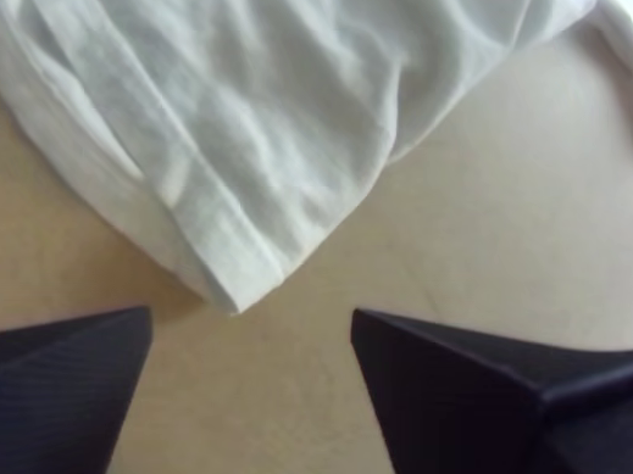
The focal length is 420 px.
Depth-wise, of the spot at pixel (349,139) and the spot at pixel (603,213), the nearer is the spot at pixel (349,139).
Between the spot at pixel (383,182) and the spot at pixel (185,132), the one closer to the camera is the spot at pixel (185,132).
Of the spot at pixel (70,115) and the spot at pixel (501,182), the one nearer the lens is the spot at pixel (70,115).
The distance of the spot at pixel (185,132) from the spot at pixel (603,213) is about 22.9 centimeters.
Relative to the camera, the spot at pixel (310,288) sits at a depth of 16.0 centimeters.
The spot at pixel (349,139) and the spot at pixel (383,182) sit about 2.5 centimeters from each other.
